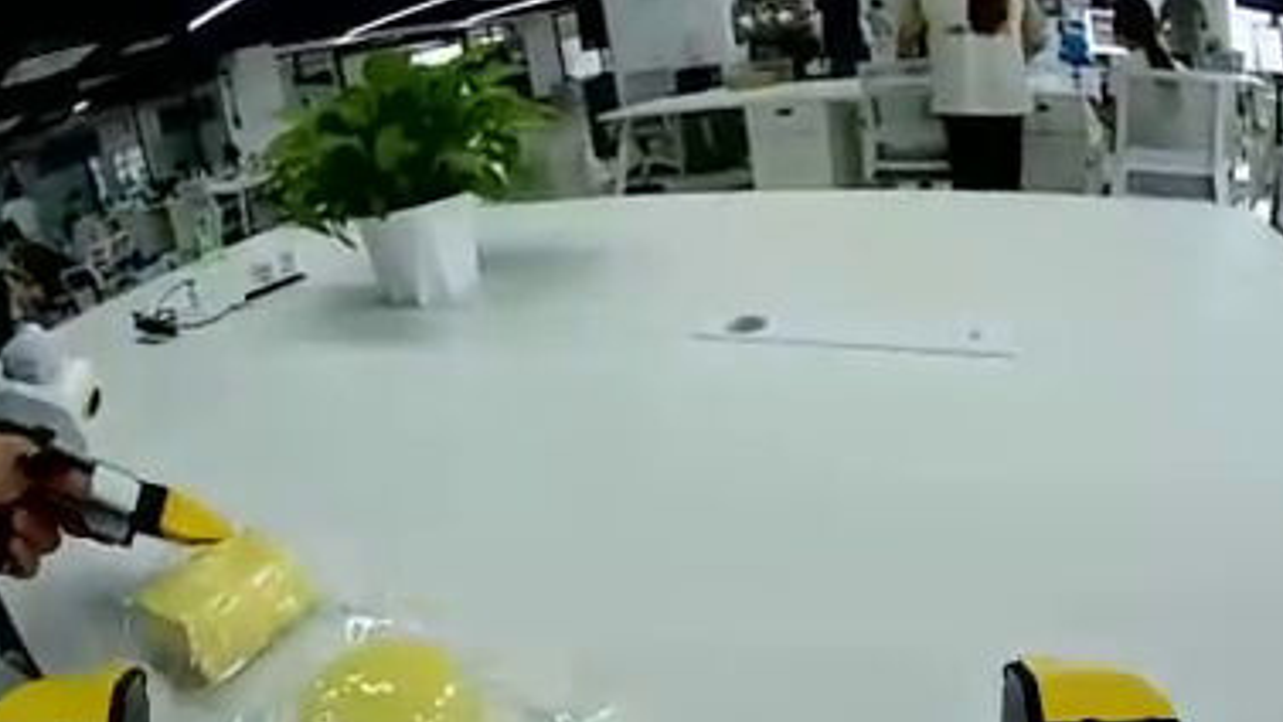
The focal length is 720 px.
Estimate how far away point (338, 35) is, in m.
5.751
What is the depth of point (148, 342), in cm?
106.5
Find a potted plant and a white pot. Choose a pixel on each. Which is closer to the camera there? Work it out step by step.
Potted plant: at (386, 161), depth ~ 74.1 cm
White pot: at (423, 253), depth ~ 88.1 cm
Compare the depths: 74.1 < 88.1
Closer to the camera: potted plant
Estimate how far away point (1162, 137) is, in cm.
176.4
